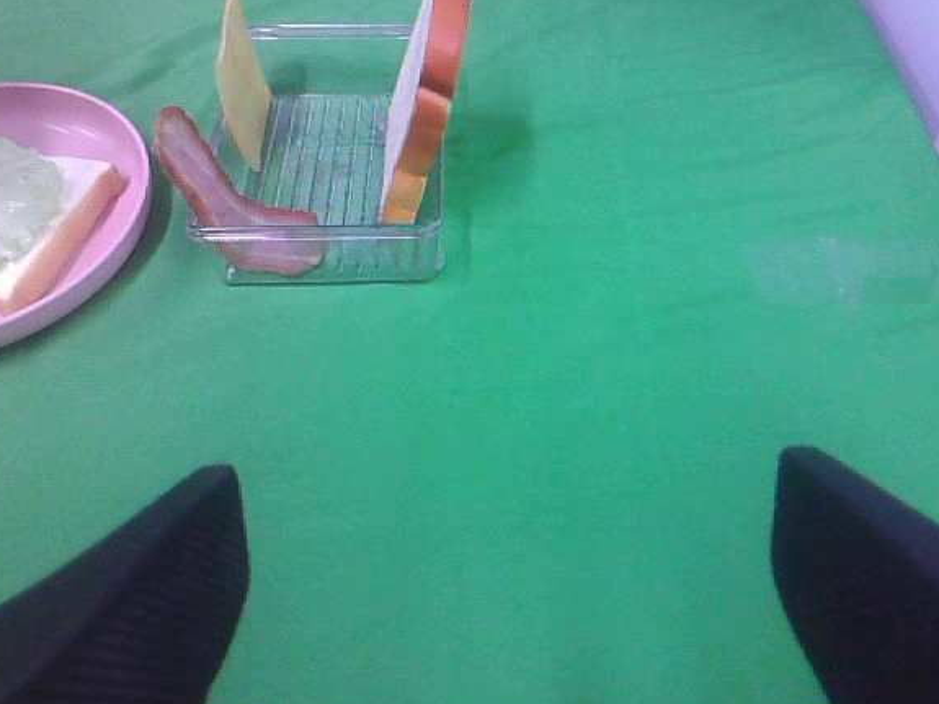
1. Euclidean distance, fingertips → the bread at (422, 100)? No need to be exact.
33 cm.
